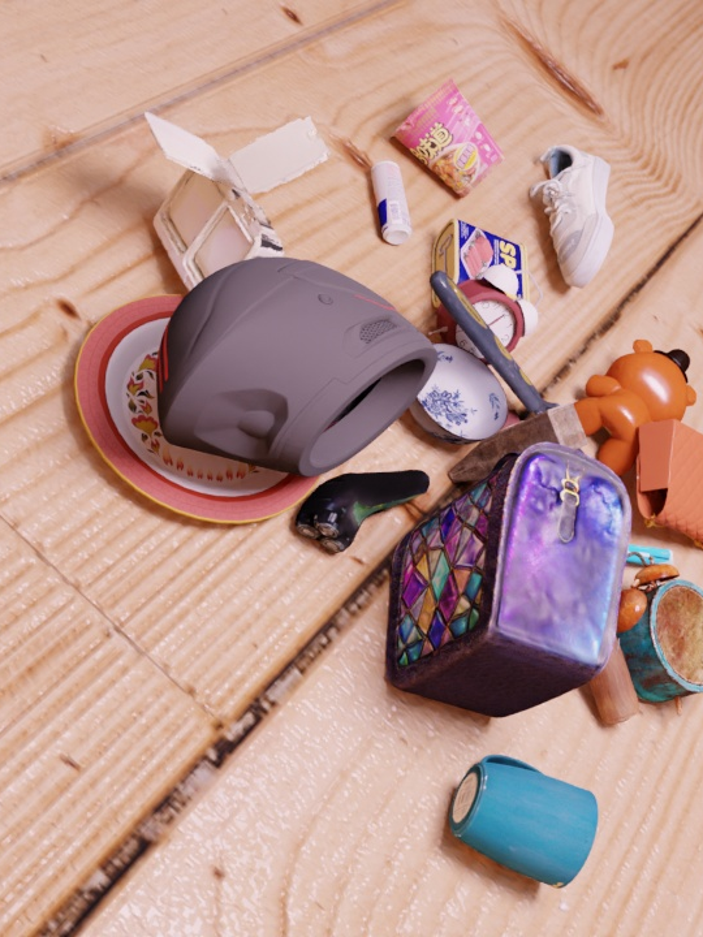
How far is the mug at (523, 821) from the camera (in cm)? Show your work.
Edge pixels: (455, 789), (591, 849)
Physical size ≈ 12.5 cm
Size in the image = √((591 − 455)² + (849 − 789)²) = 149 px
Focal length ≈ 1190 px
Distance = focal length × physical size / size in the image = 1190 × 12.5 / 149 = 99.8 cm
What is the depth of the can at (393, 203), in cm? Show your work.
Edge pixels: (383, 160), (398, 245)
Physical size ≈ 9.4 cm
Size in the image = √((398 − 383)² + (245 − 160)²) = 86 px
Distance = focal length × physical size / size in the image = 1190 × 9.4 / 86 = 130.1 cm
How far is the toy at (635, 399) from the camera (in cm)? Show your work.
Edge pixels: (596, 455), (689, 362)
Physical size ≈ 14.8 cm
Size in the image = √((689 − 596)² + (455 − 362)²) = 132 px
Distance = focal length × physical size / size in the image = 1190 × 14.8 / 132 = 133.4 cm
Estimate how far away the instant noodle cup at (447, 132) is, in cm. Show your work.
Edge pixels: (419, 104), (487, 173)
Physical size ≈ 11.2 cm
Size in the image = √((487 − 419)² + (173 − 104)²) = 97 px
Distance = focal length × physical size / size in the image = 1190 × 11.2 / 97 = 137.4 cm
